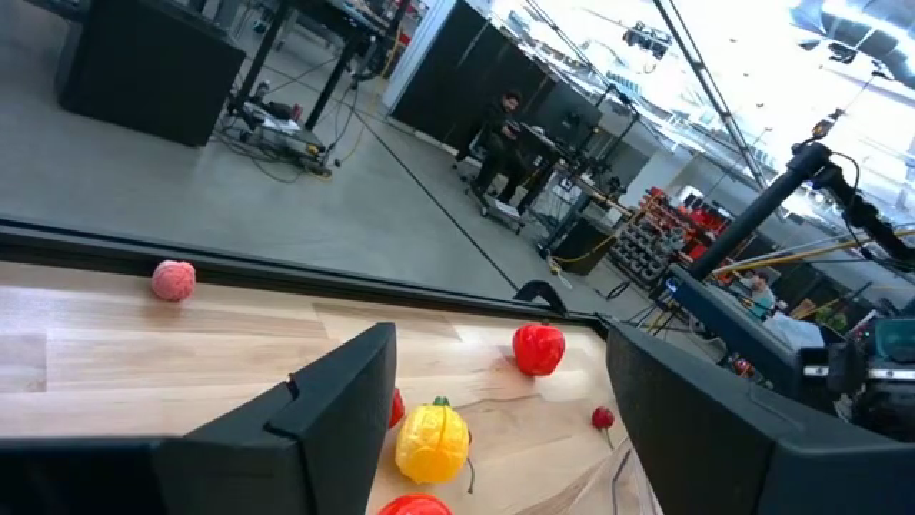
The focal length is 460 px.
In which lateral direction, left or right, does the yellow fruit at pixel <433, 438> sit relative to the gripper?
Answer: Left.
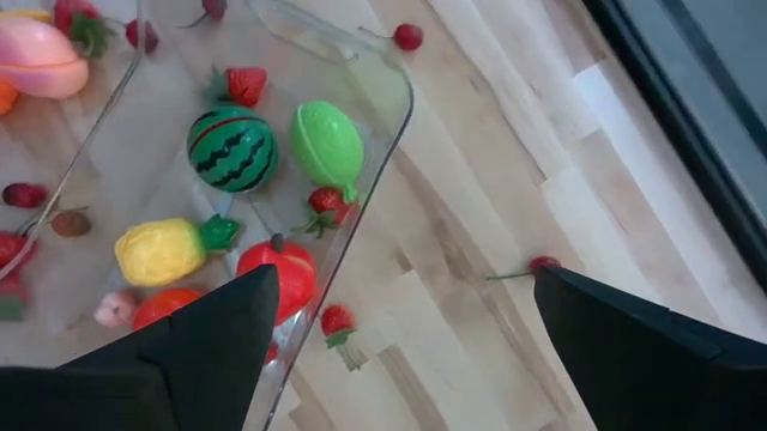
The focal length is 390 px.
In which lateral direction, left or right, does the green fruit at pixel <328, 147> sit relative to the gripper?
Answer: Left.
